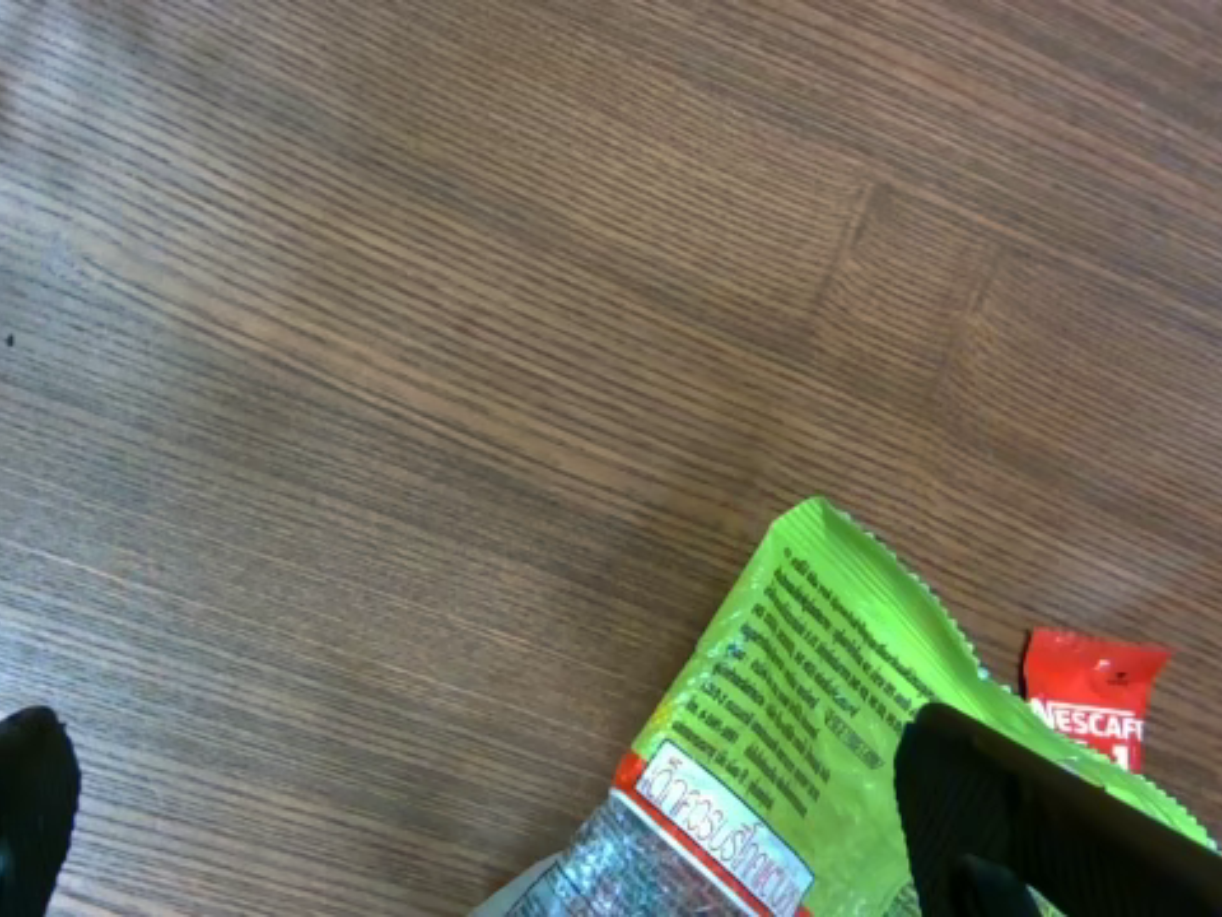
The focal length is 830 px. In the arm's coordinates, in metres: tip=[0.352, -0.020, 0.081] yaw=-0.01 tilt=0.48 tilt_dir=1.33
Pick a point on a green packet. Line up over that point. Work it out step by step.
Green packet: at (757, 780)
Spot straight below the gripper: (437, 613)
Error right in the picture: about 0.063 m
Error up in the picture: about -0.029 m
Picture right, in the arm's axes = (cos(yaw), sin(yaw)) = (cos(-0.01), sin(-0.01)) = (1.000, -0.010)
Picture up, in the arm's axes = (-sin(yaw), cos(yaw)) = (0.010, 1.000)
Move = error right * picture right + error up * picture up = 0.063 * (1.000, -0.010) + (-0.029) * (0.010, 1.000) = (0.063, -0.030) m
Target = tip + move = (0.352, -0.020) + (0.063, -0.030) = (0.415, -0.050) m
Length of the move = sqrt(0.063^2 + (-0.030)^2) = 0.070 m
Lined up already (within 0.02 m)? 0.070 >= 0.02, so no
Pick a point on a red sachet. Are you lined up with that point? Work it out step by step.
Red sachet: at (1090, 673)
Spot straight below the gripper: (437, 613)
Error right in the picture: about 0.161 m
Error up in the picture: about -0.015 m
Picture right, in the arm's axes = (cos(yaw), sin(yaw)) = (cos(-0.01), sin(-0.01)) = (1.000, -0.010)
Picture up, in the arm's axes = (-sin(yaw), cos(yaw)) = (0.010, 1.000)
Move = error right * picture right + error up * picture up = 0.161 * (1.000, -0.010) + (-0.015) * (0.010, 1.000) = (0.161, -0.017) m
Target = tip + move = (0.352, -0.020) + (0.161, -0.017) = (0.513, -0.037) m
Length of the move = sqrt(0.161^2 + (-0.017)^2) = 0.162 m
Lined up (within 0.02 m)? 0.162 >= 0.02, so no
